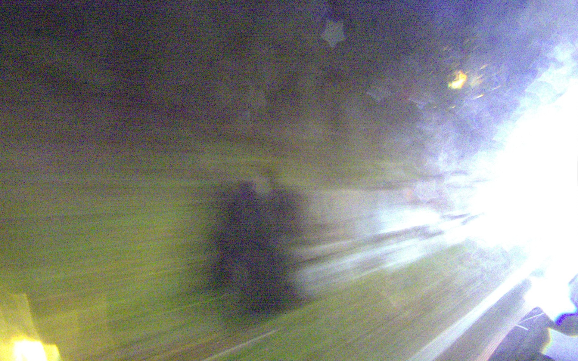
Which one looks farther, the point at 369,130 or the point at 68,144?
the point at 369,130

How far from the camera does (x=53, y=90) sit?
4.34 meters

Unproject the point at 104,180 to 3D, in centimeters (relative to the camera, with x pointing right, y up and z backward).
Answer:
(-231, -4, -381)

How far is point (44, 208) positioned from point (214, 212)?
194 centimetres

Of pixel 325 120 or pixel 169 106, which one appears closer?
pixel 169 106

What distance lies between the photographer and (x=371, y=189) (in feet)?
12.0

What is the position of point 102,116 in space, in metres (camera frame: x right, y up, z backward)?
(-2.82, 0.90, -4.61)

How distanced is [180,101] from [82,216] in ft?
10.00

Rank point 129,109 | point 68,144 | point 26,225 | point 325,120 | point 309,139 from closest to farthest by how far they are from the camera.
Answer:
point 26,225 → point 68,144 → point 129,109 → point 309,139 → point 325,120

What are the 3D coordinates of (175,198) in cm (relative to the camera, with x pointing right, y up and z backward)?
(-155, -28, -421)

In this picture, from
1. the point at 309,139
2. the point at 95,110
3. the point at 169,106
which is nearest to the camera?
the point at 95,110

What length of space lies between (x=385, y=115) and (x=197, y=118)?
6948 millimetres

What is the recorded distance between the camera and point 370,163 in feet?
24.7

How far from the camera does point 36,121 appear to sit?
376 cm

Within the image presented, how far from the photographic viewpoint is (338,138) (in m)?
7.90

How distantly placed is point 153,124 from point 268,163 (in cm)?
210

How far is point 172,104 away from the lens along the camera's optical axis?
18.1 ft

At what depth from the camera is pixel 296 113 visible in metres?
7.45

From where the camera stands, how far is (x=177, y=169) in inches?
183

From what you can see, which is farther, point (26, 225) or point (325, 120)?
point (325, 120)

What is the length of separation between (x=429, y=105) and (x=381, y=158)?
5.70 m

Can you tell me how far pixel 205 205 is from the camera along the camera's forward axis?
14.4 feet

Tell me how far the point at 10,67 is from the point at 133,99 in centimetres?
156
